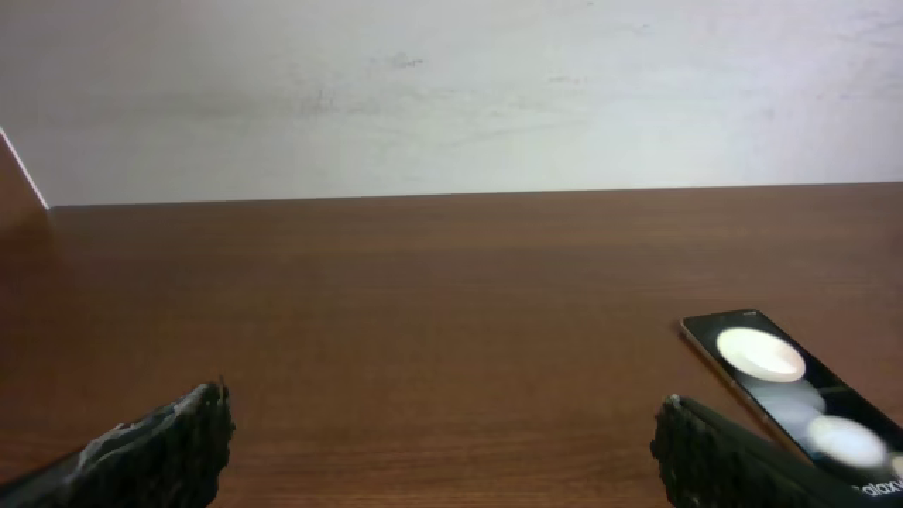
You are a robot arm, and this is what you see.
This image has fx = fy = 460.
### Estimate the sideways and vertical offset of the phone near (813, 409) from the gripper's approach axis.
right 23.1 centimetres, down 14.5 centimetres

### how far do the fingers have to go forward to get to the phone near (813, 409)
14.7 centimetres

